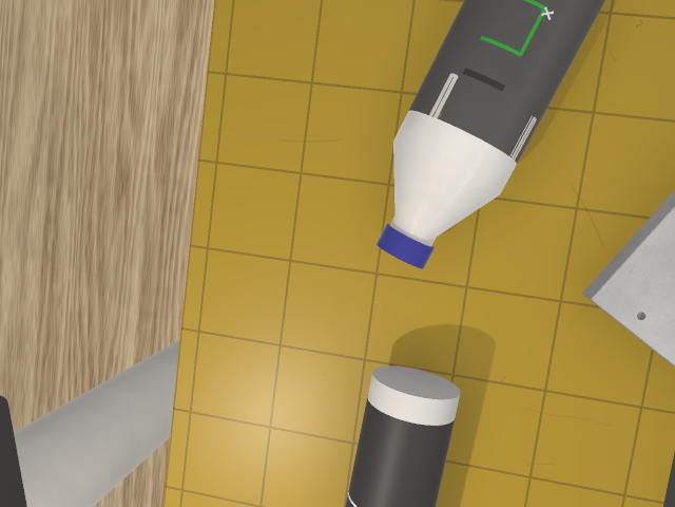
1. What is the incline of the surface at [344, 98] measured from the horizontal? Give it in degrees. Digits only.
0
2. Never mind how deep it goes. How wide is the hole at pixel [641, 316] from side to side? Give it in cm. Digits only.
0.5
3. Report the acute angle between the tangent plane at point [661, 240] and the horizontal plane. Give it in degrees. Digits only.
0
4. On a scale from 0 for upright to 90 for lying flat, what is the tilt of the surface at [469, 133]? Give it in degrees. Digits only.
85
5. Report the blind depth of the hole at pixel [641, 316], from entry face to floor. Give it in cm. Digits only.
0.6
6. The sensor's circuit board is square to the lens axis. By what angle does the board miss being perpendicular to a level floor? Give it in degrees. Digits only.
79
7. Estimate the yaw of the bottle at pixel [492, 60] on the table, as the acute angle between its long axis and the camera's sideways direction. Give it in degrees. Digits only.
63
